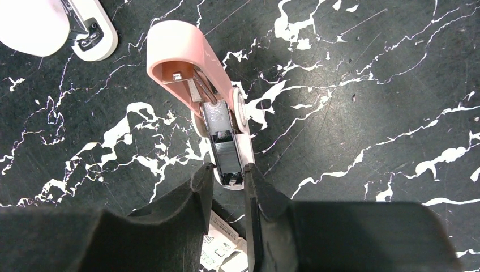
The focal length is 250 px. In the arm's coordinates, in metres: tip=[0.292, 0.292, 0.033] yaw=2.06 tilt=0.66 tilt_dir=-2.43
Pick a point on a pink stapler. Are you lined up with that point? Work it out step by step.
Pink stapler: at (184, 66)
Going straight down, the gripper lands at: (228, 166)
Gap right in the picture: about -0.006 m
Gap up in the picture: about 0.057 m
Picture right, in the arm's axes = (cos(yaw), sin(yaw)) = (cos(2.06), sin(2.06)) = (-0.470, 0.883)
Picture up, in the arm's axes = (-sin(yaw), cos(yaw)) = (-0.883, -0.470)
Move = gap right * picture right + gap up * picture up = -0.006 * (-0.470, 0.883) + 0.057 * (-0.883, -0.470) = (-0.048, -0.032) m
Goal = tip + move = (0.292, 0.292) + (-0.048, -0.032) = (0.244, 0.260) m
Distance to move = sqrt((-0.048)^2 + (-0.032)^2) = 0.058 m
Lined up (within 0.02 m)? 0.058 >= 0.02, so no
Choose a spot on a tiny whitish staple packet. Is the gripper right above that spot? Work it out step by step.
Tiny whitish staple packet: at (224, 243)
Going straight down, the gripper lands at: (228, 166)
Gap right in the picture: about -0.003 m
Gap up in the picture: about -0.055 m
Picture right, in the arm's axes = (cos(yaw), sin(yaw)) = (cos(2.06), sin(2.06)) = (-0.470, 0.883)
Picture up, in the arm's axes = (-sin(yaw), cos(yaw)) = (-0.883, -0.470)
Move = gap right * picture right + gap up * picture up = -0.003 * (-0.470, 0.883) + (-0.055) * (-0.883, -0.470) = (0.050, 0.023) m
Goal = tip + move = (0.292, 0.292) + (0.050, 0.023) = (0.342, 0.315) m
Distance to move = sqrt(0.050^2 + 0.023^2) = 0.055 m
Lined up (within 0.02 m)? 0.055 >= 0.02, so no
